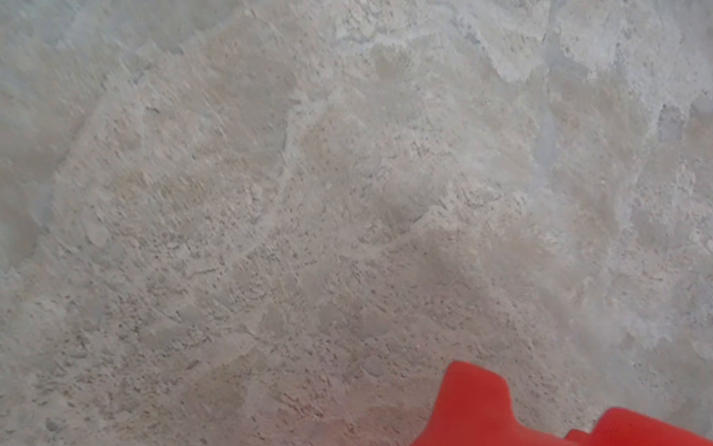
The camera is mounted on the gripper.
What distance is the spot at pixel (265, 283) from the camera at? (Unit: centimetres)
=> 16.0cm
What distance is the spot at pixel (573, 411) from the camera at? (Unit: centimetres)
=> 22.5cm
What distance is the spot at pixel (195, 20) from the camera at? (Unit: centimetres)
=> 16.3cm
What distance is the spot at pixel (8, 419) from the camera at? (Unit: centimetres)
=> 11.7cm
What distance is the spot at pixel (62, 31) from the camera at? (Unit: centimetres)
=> 14.3cm
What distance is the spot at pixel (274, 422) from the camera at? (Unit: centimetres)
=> 15.3cm
